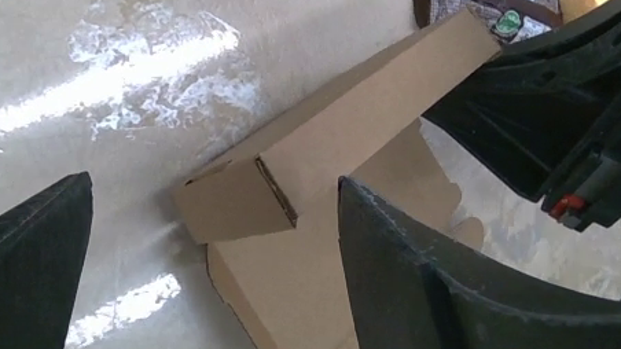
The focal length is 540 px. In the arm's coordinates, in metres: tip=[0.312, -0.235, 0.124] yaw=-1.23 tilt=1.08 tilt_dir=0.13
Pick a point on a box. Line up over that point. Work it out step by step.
Box: pixel (263, 204)
Spot straight below the gripper: (131, 195)
Gap right in the image ≈ 0.026 m
Gap up in the image ≈ -0.004 m
Image right, in the arm's axes = (cos(yaw), sin(yaw)) = (cos(-1.23), sin(-1.23)) = (0.334, -0.942)
Image up, in the arm's axes = (-sin(yaw), cos(yaw)) = (0.942, 0.334)
Move = gap right × image right + gap up × image up = 0.026 × (0.334, -0.942) + (-0.004) × (0.942, 0.334) = (0.005, -0.026) m
New position = tip + move = (0.312, -0.235) + (0.005, -0.026) = (0.317, -0.261) m
Distance to move = √(0.005² + (-0.026)²) = 0.026 m
Lined up before the move (within 0.02 m)? 0.026 ≥ 0.02, so no
